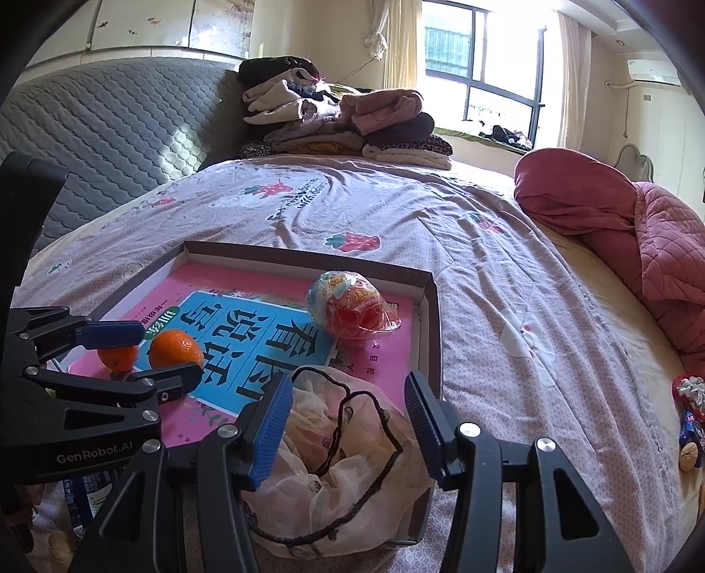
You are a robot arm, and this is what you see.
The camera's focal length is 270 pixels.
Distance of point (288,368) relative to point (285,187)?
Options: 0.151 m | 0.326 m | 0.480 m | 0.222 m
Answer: 0.480 m
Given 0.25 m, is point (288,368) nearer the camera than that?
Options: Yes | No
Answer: Yes
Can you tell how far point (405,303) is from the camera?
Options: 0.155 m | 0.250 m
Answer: 0.250 m
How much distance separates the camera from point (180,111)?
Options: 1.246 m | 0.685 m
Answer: 0.685 m
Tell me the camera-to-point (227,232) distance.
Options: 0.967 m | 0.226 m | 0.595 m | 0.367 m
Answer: 0.367 m
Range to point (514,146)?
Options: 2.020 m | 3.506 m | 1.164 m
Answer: 2.020 m
